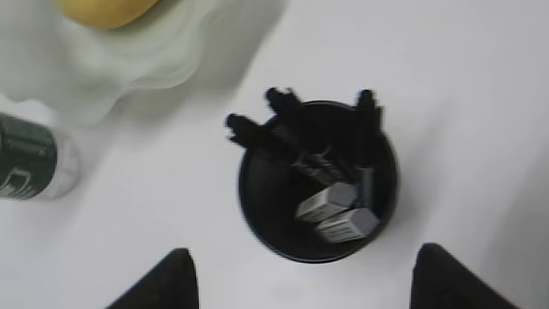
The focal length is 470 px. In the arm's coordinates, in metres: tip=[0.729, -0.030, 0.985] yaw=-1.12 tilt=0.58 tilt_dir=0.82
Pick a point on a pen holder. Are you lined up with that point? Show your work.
Pen holder: at (272, 189)
Where the gripper would land: (369, 253)
Offset right in the picture ≈ -0.052 m
Offset up in the picture ≈ 0.039 m
Picture right, in the arm's axes = (cos(yaw), sin(yaw)) = (cos(-1.12), sin(-1.12)) = (0.436, -0.900)
Picture up, in the arm's axes = (-sin(yaw), cos(yaw)) = (0.900, 0.436)
Move = offset right × picture right + offset up × picture up = -0.052 × (0.436, -0.900) + 0.039 × (0.900, 0.436) = (0.012, 0.064) m
Target = tip + move = (0.729, -0.030) + (0.012, 0.064) = (0.741, 0.034) m
Distance to move = √(0.012² + 0.064²) = 0.065 m
Lined up (within 0.02 m)? 0.065 ≥ 0.02, so no
